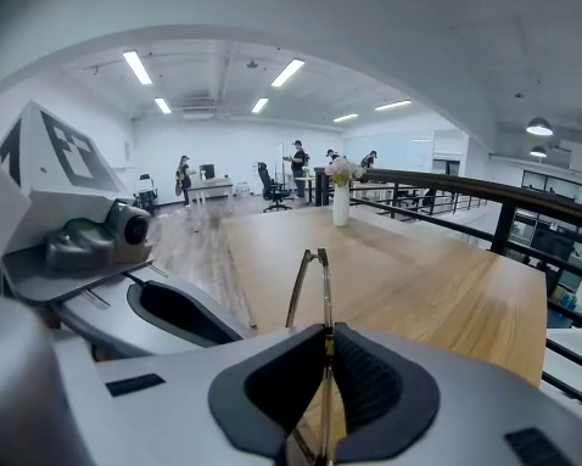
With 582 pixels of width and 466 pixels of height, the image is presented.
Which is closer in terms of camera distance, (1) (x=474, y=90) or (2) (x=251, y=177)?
(1) (x=474, y=90)

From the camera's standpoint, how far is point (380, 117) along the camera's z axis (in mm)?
4483

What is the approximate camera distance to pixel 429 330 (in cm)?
23.5

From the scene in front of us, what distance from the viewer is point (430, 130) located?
11.766 ft

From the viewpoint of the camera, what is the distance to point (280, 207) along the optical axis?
175.28 inches

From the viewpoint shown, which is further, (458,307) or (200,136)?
(200,136)

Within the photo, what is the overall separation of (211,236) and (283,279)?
292.5 cm

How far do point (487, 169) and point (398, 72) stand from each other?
15.485ft

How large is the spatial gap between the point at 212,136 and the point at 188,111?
1122mm

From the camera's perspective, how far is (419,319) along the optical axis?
0.859 feet

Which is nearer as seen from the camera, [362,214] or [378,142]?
[362,214]

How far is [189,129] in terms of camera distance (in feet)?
16.96

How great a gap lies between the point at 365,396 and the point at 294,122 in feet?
21.97

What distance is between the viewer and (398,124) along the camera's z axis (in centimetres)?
416.6

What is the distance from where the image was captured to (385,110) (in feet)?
14.10

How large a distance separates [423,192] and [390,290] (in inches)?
151.38

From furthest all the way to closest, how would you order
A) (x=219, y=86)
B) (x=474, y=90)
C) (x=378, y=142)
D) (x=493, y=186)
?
(x=378, y=142)
(x=219, y=86)
(x=474, y=90)
(x=493, y=186)

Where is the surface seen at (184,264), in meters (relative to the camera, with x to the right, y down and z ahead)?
(-1.334, 0.383, 2.208)

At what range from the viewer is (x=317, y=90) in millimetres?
4181

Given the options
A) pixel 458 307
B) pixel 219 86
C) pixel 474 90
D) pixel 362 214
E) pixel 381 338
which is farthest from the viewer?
pixel 219 86

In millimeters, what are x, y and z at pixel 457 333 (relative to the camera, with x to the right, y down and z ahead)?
(273, 178, 209)

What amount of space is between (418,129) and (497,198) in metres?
5.03

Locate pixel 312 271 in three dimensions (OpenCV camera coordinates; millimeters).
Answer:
(52, 99, 457)
